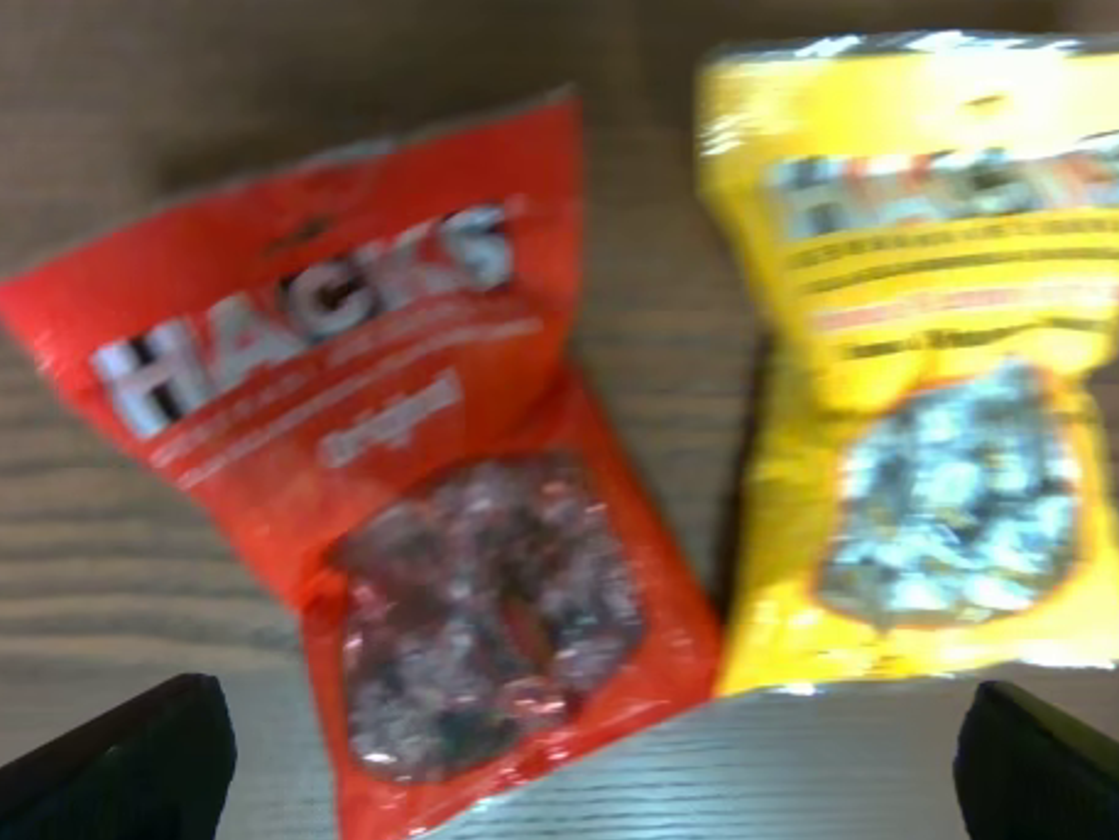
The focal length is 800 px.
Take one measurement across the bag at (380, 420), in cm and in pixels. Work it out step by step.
Real size ≈ 14.6 cm
Opposite edges: (268, 176), (542, 773)
Size in the image = √((542 - 268)² + (773 - 176)²) = 657 px
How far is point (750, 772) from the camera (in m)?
0.227
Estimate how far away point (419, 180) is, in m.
0.164
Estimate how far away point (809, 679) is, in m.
0.212
